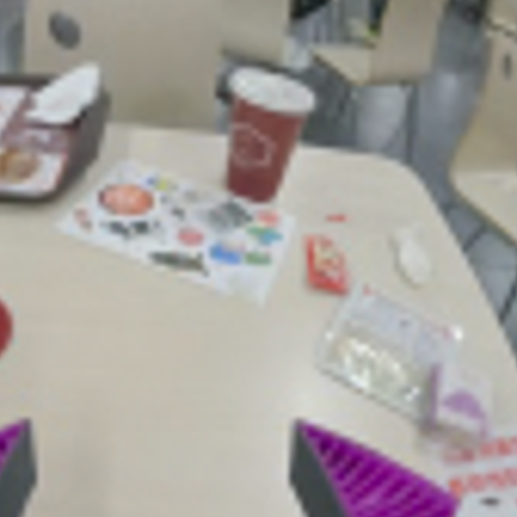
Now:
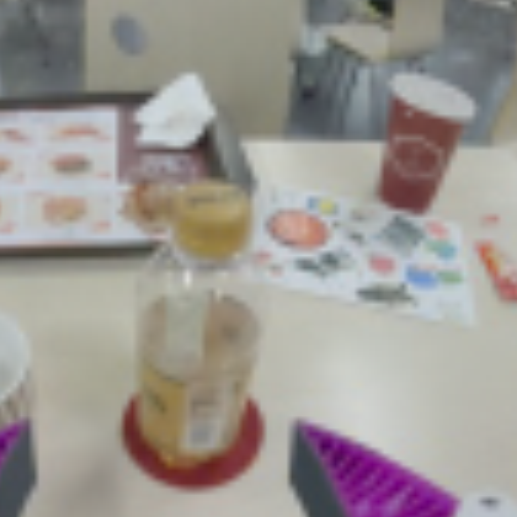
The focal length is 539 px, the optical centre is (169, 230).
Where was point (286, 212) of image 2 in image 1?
[124, 185]
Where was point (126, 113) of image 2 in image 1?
[29, 93]
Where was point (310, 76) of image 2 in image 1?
hidden
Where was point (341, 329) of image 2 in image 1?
[119, 281]
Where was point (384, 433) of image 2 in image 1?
[113, 369]
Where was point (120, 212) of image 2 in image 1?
out of view
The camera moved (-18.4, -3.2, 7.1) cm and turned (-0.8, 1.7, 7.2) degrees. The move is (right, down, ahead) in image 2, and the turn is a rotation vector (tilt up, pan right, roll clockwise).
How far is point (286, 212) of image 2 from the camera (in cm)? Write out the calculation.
Match in image 1: (124, 185)
Lens distortion: small
Without the rotation = (124, 185) rotated by (0.8, -1.7, -7.2) degrees = (102, 184)
Shift in x = 102 - 286 = -184 px
Pixels from centre = 102 - 169 = -67 px
Depth = (focal length * move right - pixels from centre * move ahead) / shift = (539 * (-18.4) - (-67) * 7.1) / (-184) = (-9917.6 - (-475.7)) / (-184) = -9441.9 / (-184) = 51.3 cm
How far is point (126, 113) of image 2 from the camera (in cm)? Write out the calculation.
Match in image 1: (29, 93)
Lens distortion: too large to triangulate
Depth by eye ≈ 63.4 cm
